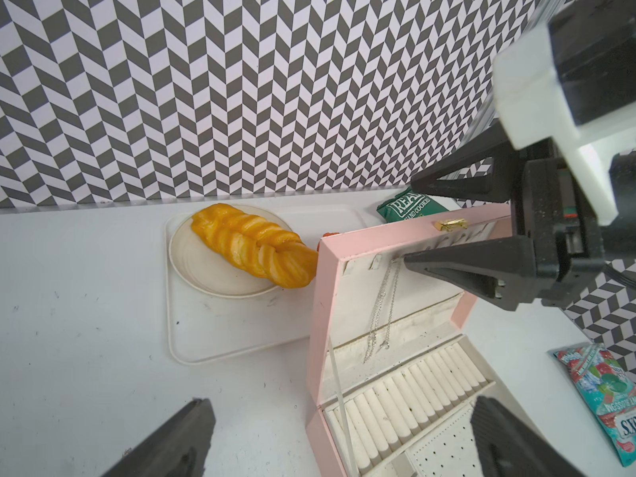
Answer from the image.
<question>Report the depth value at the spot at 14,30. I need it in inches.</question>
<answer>13.0 inches.</answer>
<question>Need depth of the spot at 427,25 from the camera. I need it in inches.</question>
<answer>20.5 inches.</answer>
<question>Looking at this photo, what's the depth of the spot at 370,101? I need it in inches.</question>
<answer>22.9 inches.</answer>
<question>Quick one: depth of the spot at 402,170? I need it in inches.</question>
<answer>30.0 inches.</answer>
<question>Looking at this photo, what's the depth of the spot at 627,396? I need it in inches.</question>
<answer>16.8 inches.</answer>
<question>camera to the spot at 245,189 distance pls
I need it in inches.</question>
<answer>23.5 inches.</answer>
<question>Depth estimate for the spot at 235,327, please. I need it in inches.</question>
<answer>14.6 inches.</answer>
